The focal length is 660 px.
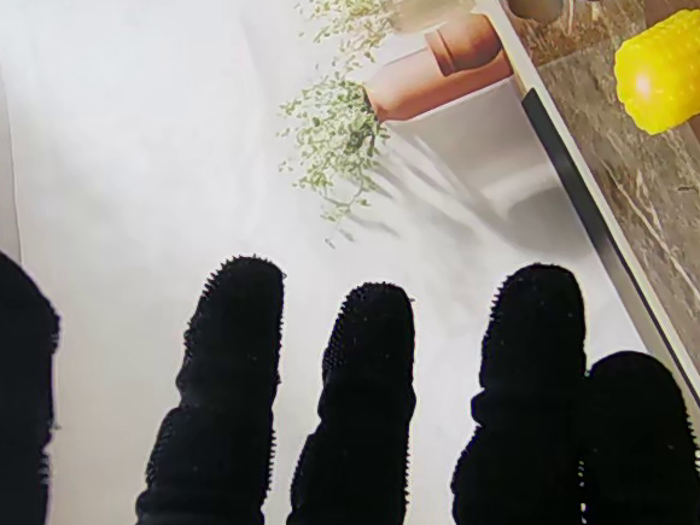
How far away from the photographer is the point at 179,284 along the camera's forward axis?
0.745 meters

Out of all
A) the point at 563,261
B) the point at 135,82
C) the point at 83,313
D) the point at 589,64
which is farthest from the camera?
the point at 135,82

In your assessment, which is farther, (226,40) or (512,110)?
(226,40)

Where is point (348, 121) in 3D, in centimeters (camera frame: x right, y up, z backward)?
(-0.5, 16.0, -77.9)

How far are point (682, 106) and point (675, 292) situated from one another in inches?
8.20

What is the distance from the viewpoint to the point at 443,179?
0.723 meters

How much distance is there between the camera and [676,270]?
471 mm

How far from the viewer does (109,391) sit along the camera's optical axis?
0.710 metres

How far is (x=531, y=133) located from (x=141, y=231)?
1.480 ft

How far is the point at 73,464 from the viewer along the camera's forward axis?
0.685m

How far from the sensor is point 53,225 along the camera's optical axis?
81.7 centimetres

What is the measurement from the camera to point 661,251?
1.580 ft

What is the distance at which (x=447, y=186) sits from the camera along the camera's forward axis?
719mm

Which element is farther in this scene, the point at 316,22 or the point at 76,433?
the point at 316,22

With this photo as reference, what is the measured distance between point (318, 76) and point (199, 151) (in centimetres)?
16.8

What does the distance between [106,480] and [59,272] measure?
0.891 feet

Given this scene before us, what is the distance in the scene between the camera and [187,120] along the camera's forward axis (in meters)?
0.834

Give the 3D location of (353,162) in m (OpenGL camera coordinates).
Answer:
(0.001, 0.111, -0.757)

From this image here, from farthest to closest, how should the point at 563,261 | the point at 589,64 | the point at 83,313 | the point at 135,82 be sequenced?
the point at 135,82 > the point at 83,313 > the point at 563,261 > the point at 589,64

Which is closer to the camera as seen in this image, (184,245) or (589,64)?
(589,64)

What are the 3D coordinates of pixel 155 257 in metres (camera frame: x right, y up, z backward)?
(-0.232, 0.006, -0.767)

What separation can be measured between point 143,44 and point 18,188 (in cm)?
25.9

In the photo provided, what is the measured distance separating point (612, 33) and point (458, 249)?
279mm
